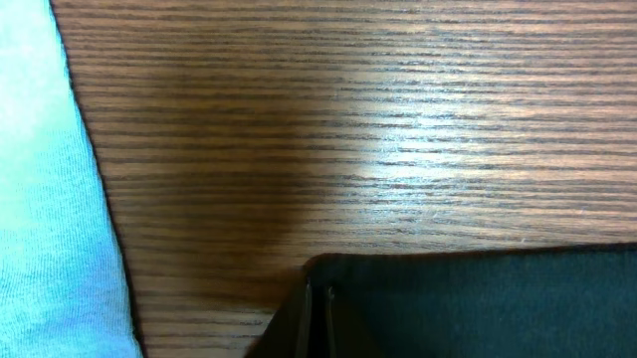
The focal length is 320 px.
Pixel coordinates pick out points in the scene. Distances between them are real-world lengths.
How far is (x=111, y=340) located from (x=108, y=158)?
56mm

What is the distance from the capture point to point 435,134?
0.09 metres

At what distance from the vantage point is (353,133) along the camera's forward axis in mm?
94

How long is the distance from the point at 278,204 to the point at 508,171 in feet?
0.23

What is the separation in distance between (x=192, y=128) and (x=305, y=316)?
0.06 m

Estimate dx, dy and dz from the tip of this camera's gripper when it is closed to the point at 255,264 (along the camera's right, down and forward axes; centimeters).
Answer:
(-1.9, -0.8, 0.3)

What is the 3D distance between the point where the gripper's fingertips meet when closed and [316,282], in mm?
4

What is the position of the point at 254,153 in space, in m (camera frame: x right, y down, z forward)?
(-0.019, -0.008, 0.095)

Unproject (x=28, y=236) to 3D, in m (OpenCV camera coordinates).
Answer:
(-0.086, 0.017, 0.094)

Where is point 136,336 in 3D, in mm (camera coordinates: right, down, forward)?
(-58, 50, 101)

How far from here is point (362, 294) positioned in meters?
0.10

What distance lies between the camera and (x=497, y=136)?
94 millimetres

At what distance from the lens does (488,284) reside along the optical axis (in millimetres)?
97

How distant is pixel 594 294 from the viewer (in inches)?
3.77

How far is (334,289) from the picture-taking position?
3.26 inches

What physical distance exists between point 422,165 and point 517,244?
38mm

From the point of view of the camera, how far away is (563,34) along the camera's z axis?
0.09m

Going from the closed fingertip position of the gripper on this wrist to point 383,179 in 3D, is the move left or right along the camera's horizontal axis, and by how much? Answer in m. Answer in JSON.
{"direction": "right", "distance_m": 0.020}

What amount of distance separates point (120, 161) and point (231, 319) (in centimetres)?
5.9

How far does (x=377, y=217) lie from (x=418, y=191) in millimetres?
14

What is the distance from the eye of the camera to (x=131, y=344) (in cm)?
10.0
